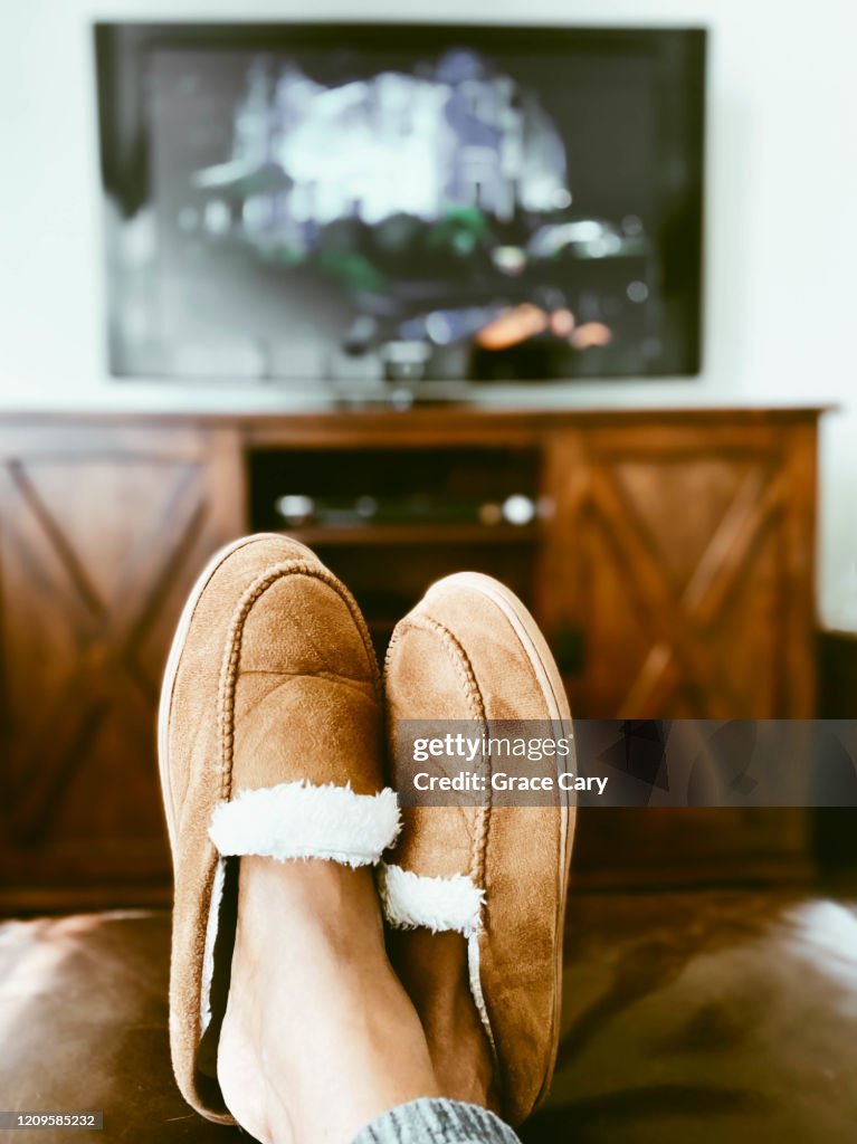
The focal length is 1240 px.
- What's the camera's distance to the tan suede slipper at (258,763)?
- approx. 54.4cm
- Okay, and how long is the tan suede slipper at (258,763)?
- approx. 25.7cm
- Can I get the width of the tan suede slipper at (258,763)?
- approx. 10.7cm
